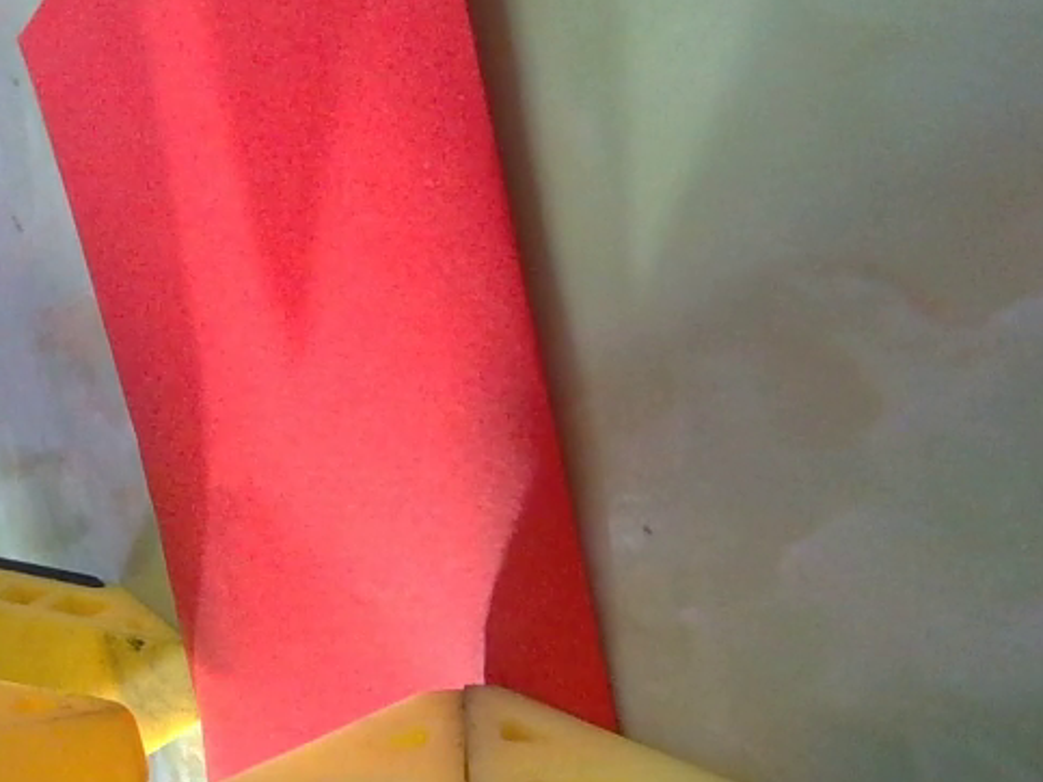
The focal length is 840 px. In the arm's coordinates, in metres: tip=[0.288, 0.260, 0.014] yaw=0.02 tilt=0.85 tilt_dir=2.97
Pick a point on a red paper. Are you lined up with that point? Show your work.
Red paper: at (258, 78)
Spot straight below the gripper: (482, 717)
Error right in the image ≈ -0.033 m
Error up in the image ≈ 0.070 m
Image right, in the arm's axes = (cos(yaw), sin(yaw)) = (cos(0.02), sin(0.02)) = (1.000, 0.020)
Image up, in the arm's axes = (-sin(yaw), cos(yaw)) = (-0.020, 1.000)
Move = error right × image right + error up × image up = -0.033 × (1.000, 0.020) + 0.070 × (-0.020, 1.000) = (-0.034, 0.069) m
Target = tip + move = (0.288, 0.260) + (-0.034, 0.069) = (0.254, 0.329) m
Distance to move = √((-0.034)² + 0.069²) = 0.077 m
Lined up (within 0.02 m)? 0.077 ≥ 0.02, so no
